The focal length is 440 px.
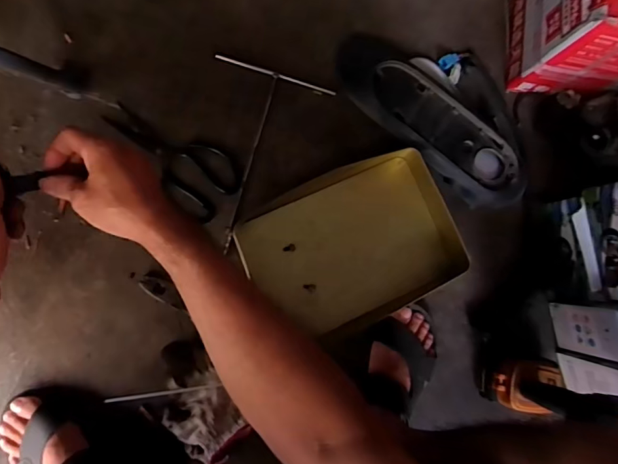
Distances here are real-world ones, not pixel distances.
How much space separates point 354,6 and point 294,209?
0.354 meters

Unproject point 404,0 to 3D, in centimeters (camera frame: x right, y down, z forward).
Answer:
(16.3, -39.6, 75.6)

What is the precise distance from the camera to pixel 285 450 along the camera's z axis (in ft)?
1.174

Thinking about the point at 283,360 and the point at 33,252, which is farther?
the point at 33,252

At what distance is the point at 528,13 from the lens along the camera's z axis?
28.65 inches

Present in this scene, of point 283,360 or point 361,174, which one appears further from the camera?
point 361,174

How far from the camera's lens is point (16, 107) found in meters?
0.684

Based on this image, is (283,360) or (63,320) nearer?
(283,360)

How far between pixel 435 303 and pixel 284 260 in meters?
0.252

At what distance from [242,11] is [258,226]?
343 millimetres

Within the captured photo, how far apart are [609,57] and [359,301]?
1.674ft

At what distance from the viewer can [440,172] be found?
70.7cm

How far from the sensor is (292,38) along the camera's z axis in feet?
2.350

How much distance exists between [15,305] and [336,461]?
54.1cm

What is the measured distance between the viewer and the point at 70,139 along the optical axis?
0.398 metres

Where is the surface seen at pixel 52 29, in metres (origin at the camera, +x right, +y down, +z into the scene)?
(-0.393, -0.310, 0.677)

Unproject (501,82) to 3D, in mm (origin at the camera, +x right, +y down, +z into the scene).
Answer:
(338, -263, 774)

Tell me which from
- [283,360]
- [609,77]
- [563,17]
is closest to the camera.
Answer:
[283,360]

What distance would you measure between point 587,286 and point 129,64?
0.784m

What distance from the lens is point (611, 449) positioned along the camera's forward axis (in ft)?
0.889

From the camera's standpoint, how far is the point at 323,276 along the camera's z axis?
687mm

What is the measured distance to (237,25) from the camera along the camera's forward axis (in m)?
0.699

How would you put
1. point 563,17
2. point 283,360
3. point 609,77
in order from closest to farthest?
1. point 283,360
2. point 563,17
3. point 609,77
